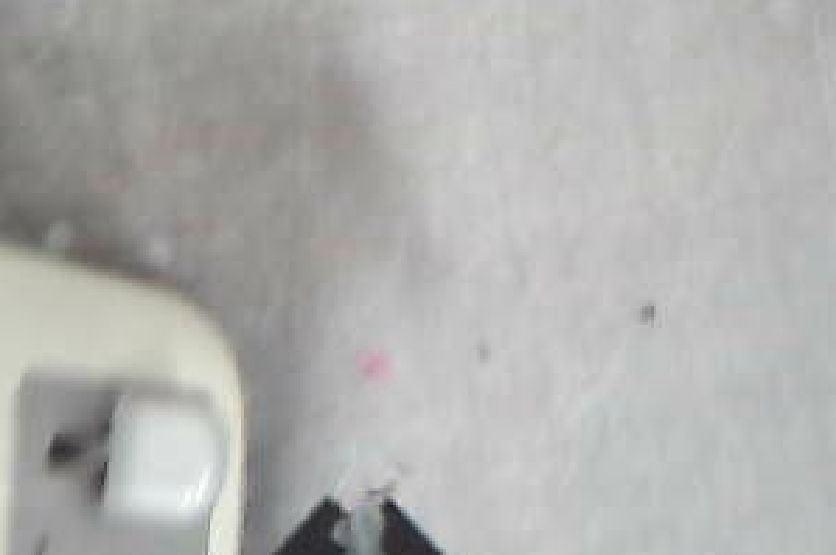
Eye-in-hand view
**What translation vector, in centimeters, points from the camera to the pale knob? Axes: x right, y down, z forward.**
(-5.4, 4.2, 30.1)

